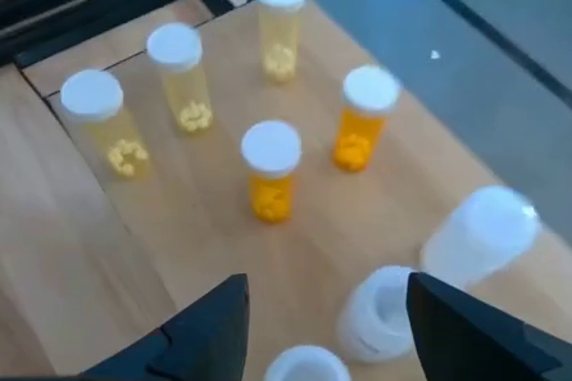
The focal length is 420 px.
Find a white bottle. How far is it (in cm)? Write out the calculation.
Location: (487, 231)
Edge pixels: (453, 212), (506, 266)
Span in the image = √((506 − 453)² + (266 − 212)²) = 76 px
True span ≈ 3.2 cm
Depth = focal length × true span / span in the image = 420 × 3.2 / 76 = 17.7 cm
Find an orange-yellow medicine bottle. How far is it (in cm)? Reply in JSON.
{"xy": [371, 84], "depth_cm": 20.0}
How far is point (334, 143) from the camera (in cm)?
26.1
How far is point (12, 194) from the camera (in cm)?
39.6
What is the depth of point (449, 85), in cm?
161.0
